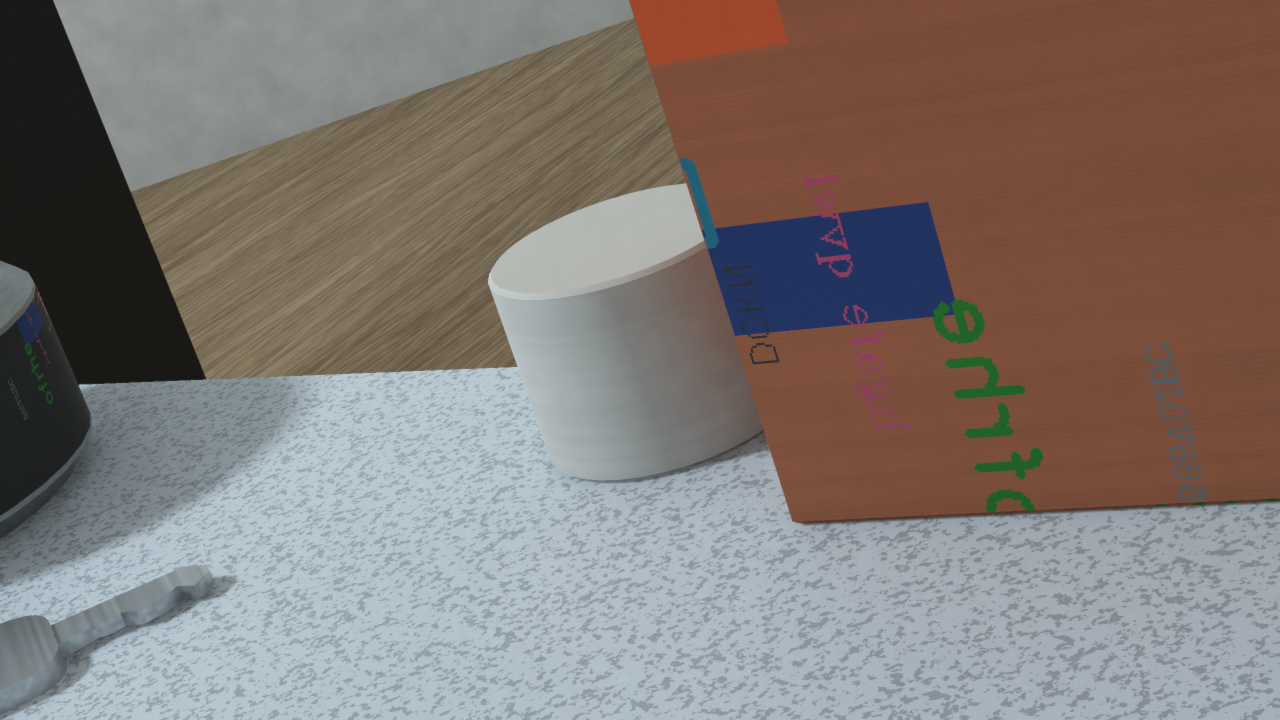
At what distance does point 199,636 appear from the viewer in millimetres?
324

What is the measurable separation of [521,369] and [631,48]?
10.818 ft

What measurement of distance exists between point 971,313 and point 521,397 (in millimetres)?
114

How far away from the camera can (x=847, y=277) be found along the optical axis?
0.278 meters

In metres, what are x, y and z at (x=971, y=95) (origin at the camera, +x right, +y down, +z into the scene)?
(0.037, -0.029, 0.260)

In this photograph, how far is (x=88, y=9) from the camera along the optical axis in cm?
363.4

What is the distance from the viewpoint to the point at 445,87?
12.252 feet

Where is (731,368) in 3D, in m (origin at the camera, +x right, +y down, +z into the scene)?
(0.013, 0.001, 0.323)

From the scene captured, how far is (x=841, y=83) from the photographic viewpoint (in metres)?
0.267

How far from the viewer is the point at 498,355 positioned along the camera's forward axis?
2.504 m

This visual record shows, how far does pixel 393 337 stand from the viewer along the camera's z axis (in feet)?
8.749

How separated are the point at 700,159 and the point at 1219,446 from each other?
0.069m

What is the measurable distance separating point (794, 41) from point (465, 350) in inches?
90.32

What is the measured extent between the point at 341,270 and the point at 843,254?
8.954 feet

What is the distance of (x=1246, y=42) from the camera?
0.243 metres

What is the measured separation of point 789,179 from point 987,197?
0.024 meters

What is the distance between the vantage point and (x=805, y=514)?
297 millimetres

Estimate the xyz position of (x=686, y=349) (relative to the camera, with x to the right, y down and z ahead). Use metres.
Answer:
(0.006, -0.001, 0.320)
